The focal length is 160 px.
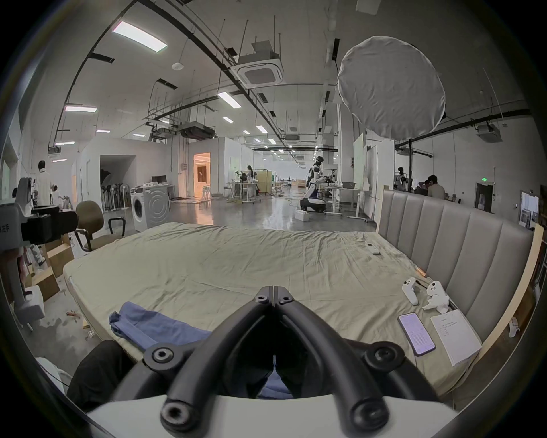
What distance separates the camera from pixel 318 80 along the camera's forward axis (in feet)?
15.356

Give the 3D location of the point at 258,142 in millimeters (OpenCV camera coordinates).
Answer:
(-783, -3939, 7700)

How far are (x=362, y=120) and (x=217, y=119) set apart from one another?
7.885 metres

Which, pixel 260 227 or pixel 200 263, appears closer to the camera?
pixel 200 263

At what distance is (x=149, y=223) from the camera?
229.4cm

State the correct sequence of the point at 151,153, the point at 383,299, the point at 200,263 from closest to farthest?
the point at 383,299 → the point at 200,263 → the point at 151,153

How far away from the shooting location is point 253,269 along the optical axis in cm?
69.1

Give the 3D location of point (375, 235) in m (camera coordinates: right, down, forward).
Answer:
(0.774, 0.122, 1.077)

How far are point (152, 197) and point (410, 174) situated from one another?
361.5cm

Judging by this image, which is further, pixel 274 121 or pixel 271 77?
pixel 274 121

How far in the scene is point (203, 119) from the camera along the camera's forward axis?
634.8 centimetres

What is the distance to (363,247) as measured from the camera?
0.883 m

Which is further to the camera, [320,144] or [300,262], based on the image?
[320,144]

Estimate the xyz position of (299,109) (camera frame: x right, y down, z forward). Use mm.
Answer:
(1260, -5414, 6742)

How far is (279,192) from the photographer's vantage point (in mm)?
7433

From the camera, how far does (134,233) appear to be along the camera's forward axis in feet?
7.538

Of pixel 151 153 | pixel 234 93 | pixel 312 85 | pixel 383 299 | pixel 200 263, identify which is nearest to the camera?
pixel 383 299

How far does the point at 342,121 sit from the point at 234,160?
206.25 inches

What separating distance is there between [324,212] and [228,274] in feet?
12.746

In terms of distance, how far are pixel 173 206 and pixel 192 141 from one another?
3955 millimetres

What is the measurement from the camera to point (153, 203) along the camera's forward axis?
2.336 metres

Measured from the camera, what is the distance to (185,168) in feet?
23.184

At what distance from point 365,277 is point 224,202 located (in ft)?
20.211
